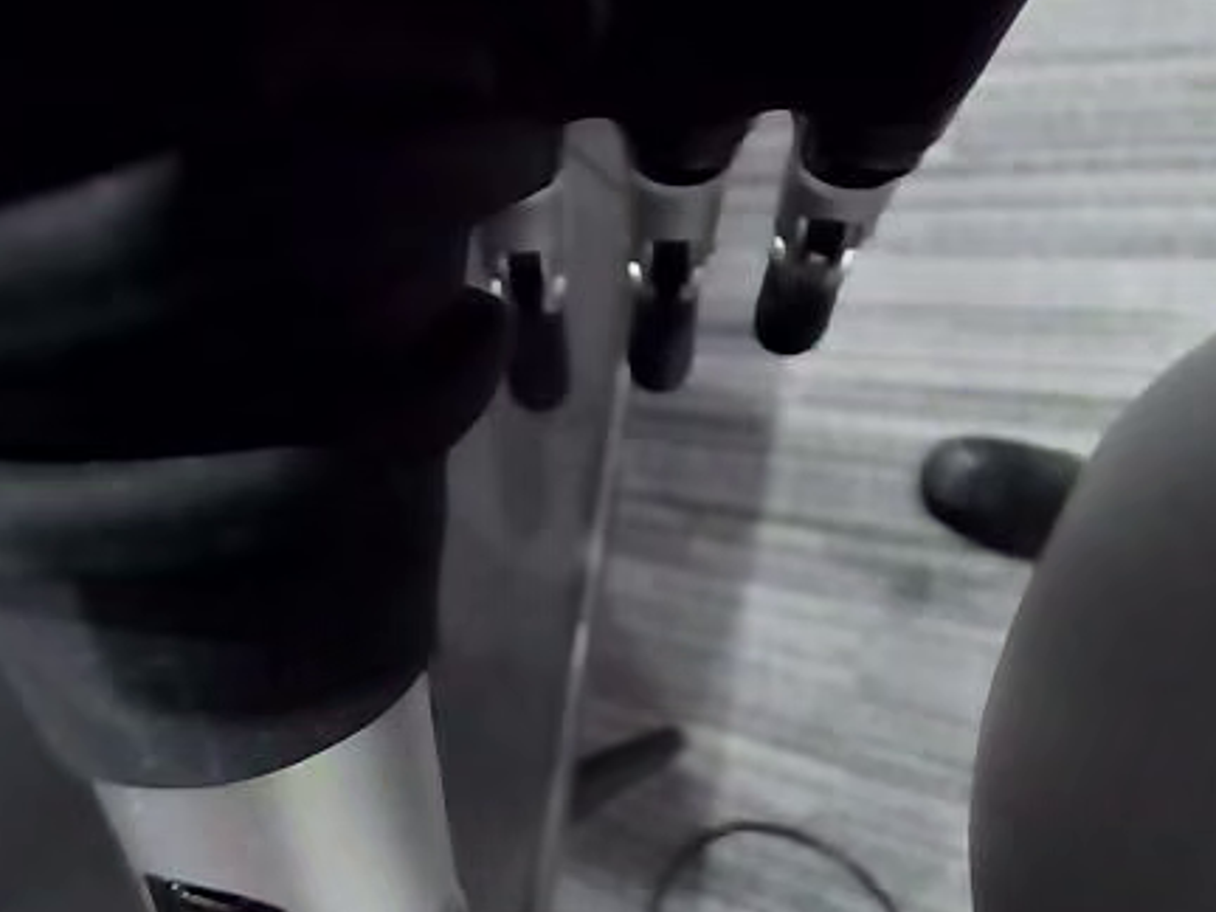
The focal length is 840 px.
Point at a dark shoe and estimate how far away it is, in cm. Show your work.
Position in the image: (995, 491)
Edges: (977, 542), (1010, 443)
Size in pixels = √((1010 - 977)² + (542 - 443)²) = 104 px
Physical size ≈ 6.7 cm
Depth = focal length · physical size / size in pixels = 840 · 6.7 / 104 = 54.1 cm
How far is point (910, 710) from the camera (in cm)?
56.7
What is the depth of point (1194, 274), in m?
0.510
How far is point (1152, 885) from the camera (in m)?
0.123
